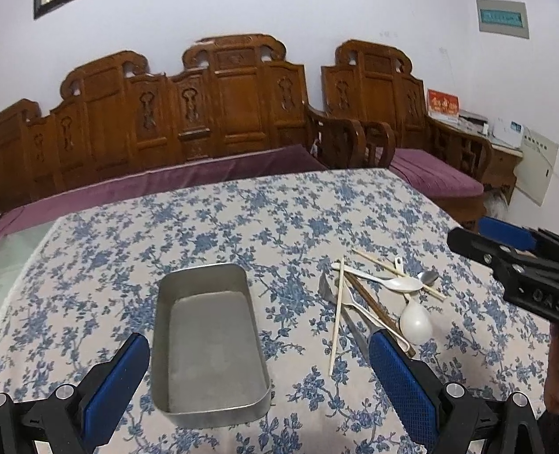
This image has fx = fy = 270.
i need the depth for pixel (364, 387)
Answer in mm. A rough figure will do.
263 millimeters
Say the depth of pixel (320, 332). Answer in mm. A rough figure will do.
335 millimeters
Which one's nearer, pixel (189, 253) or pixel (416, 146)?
pixel (189, 253)
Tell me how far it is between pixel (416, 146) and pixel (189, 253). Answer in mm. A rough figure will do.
1551 millimeters
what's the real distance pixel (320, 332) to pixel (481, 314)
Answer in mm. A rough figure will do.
281 millimeters
